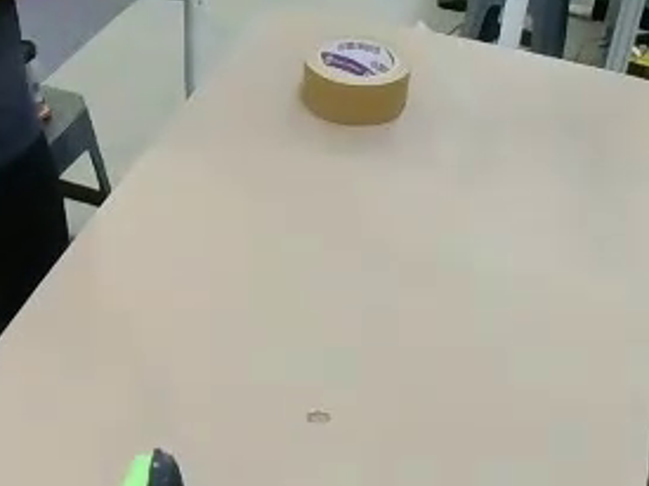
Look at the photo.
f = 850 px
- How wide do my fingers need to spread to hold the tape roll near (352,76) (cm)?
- 10.6 centimeters
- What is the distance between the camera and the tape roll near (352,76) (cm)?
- 83.0 centimeters
